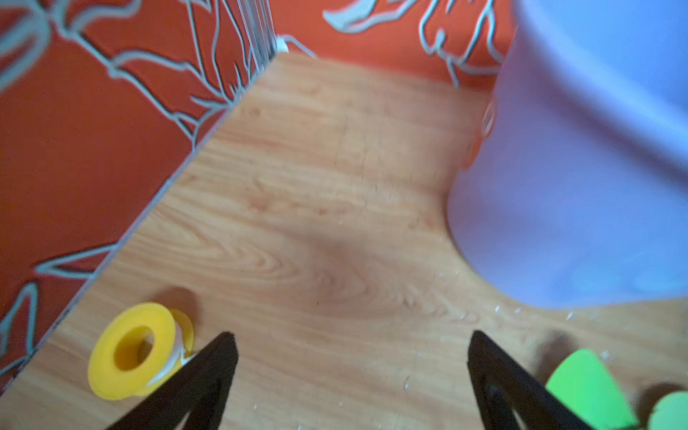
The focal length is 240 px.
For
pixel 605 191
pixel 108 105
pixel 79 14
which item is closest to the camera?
pixel 605 191

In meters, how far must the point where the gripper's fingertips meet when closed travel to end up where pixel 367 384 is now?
0.120

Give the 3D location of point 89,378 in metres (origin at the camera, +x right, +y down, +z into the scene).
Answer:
(-0.179, 0.110, 0.166)

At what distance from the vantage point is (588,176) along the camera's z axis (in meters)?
0.113

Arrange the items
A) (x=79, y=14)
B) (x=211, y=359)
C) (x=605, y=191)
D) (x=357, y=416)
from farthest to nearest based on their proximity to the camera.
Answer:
(x=79, y=14)
(x=357, y=416)
(x=605, y=191)
(x=211, y=359)

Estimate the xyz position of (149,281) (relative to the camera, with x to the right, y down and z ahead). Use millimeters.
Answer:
(-186, 65, 225)

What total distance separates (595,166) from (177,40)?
40.6 cm

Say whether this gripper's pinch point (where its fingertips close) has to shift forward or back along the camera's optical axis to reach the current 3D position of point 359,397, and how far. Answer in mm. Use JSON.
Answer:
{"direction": "forward", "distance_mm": 87}

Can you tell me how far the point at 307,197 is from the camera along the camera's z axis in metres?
0.273

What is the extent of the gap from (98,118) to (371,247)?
0.918 feet

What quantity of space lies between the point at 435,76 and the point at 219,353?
440mm

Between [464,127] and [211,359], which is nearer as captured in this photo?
[211,359]

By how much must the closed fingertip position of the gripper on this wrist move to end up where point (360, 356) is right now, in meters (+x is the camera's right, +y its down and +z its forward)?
(0.010, 0.062, 0.100)

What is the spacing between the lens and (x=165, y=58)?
28.0 cm

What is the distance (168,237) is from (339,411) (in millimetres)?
223

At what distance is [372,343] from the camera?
7.88 inches

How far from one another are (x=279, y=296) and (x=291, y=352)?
0.045 m

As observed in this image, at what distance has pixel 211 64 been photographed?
34.9 cm

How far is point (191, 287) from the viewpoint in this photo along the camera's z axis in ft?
0.727

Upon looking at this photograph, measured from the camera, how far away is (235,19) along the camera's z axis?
14.77 inches

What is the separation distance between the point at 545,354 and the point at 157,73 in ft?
1.517

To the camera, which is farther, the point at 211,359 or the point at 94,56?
the point at 94,56

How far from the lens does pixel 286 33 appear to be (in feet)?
1.387

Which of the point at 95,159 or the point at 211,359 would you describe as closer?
the point at 211,359

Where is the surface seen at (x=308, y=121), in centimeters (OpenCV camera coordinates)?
(-5.5, -11.4, 33.9)

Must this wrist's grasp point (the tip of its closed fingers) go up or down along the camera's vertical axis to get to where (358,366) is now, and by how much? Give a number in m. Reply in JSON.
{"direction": "down", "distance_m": 0.067}

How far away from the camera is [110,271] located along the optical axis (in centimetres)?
23.1
